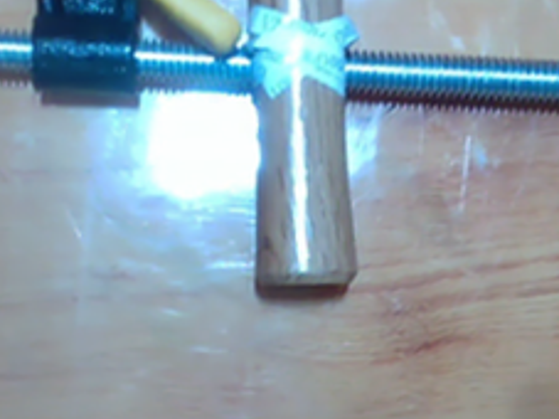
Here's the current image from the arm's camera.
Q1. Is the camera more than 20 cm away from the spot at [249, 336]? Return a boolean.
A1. True

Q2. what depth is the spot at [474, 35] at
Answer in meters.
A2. Its depth is about 0.439 m.

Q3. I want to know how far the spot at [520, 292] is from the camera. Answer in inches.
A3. Close to 17.1 in.

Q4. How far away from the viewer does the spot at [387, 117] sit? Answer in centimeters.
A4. The depth is 43.7 cm.

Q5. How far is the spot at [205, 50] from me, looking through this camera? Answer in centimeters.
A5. Around 41.2 cm.

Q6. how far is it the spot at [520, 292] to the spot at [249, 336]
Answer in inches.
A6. 4.2 in

